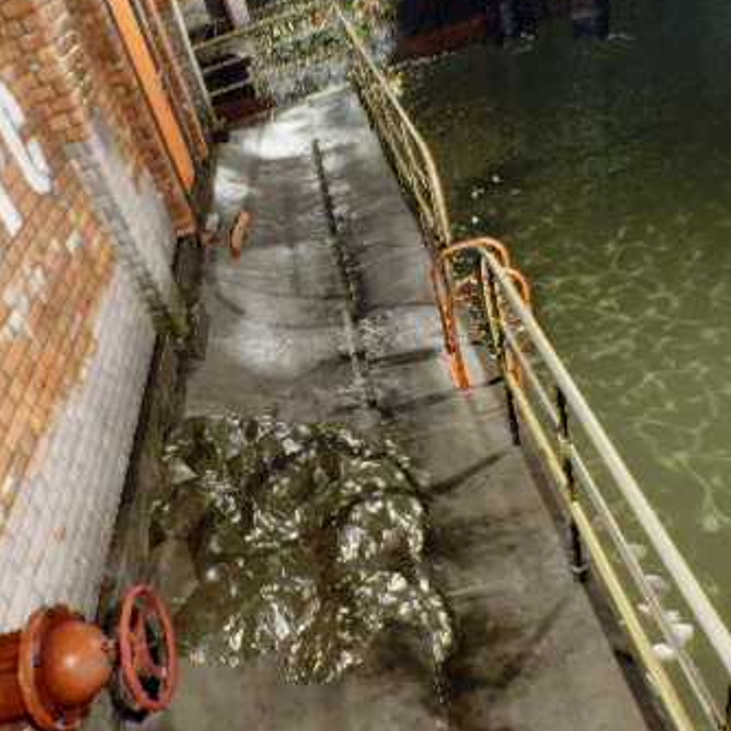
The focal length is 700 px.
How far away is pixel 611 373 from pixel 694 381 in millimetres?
1221

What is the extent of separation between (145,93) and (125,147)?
102 centimetres

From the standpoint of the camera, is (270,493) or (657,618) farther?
(270,493)

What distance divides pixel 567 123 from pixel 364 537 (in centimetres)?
1618

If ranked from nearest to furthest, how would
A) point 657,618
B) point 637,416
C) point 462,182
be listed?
point 657,618
point 637,416
point 462,182

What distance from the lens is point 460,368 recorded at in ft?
15.8

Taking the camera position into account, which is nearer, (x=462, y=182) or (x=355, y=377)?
(x=355, y=377)

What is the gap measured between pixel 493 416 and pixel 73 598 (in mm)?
2772

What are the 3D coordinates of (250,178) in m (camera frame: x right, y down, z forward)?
(-1.48, -2.32, 8.69)

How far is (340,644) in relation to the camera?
3.28 meters

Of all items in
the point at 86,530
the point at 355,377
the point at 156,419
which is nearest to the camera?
the point at 86,530

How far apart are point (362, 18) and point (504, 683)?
16036 millimetres

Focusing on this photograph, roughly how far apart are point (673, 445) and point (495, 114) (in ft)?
30.2

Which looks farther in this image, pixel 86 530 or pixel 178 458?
pixel 178 458

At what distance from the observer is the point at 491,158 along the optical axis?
17977mm

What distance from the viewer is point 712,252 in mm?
14984

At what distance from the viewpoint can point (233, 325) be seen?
227 inches

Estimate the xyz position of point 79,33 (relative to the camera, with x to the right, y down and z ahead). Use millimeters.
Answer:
(-2244, -2576, 5283)

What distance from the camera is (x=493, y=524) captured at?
12.9 feet

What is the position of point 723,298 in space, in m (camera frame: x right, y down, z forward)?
(6.36, -1.18, 13.74)

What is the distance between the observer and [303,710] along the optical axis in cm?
310

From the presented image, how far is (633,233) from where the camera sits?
16.1 meters

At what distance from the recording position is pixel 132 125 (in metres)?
5.97
